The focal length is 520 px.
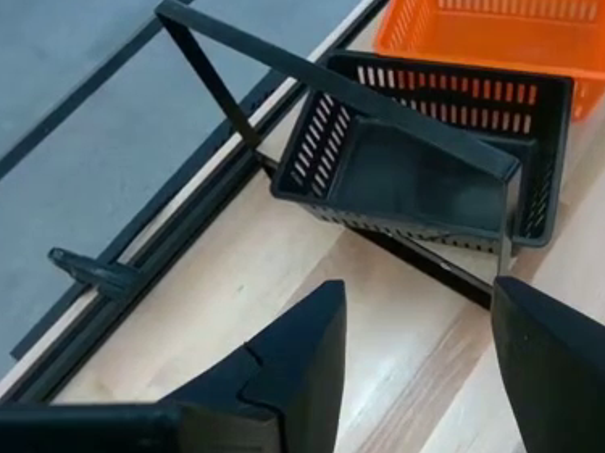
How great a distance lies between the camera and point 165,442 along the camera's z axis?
3.8cm

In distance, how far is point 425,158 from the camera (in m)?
0.361

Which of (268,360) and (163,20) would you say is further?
(163,20)

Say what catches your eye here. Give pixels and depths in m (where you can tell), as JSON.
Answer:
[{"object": "shelf", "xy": [252, 54], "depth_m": 0.238}, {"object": "black basket", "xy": [431, 158]}]

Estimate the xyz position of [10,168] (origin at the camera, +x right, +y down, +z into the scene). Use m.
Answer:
(-0.918, -0.186, 1.778)

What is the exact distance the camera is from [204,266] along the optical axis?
16.12 inches

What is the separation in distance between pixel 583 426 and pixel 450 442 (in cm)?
26.8

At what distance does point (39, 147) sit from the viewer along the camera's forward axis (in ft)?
5.863

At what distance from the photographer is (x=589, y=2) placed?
1.145ft

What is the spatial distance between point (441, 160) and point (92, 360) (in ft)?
0.943

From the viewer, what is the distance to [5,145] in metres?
1.833

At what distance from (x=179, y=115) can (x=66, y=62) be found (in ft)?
1.877

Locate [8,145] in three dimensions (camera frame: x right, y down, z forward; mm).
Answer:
(-950, -266, 1828)

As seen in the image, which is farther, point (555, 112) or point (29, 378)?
point (29, 378)

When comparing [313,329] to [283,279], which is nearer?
[313,329]

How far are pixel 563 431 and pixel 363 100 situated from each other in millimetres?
158

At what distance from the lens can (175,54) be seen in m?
1.834

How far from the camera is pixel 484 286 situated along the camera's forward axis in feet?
0.993
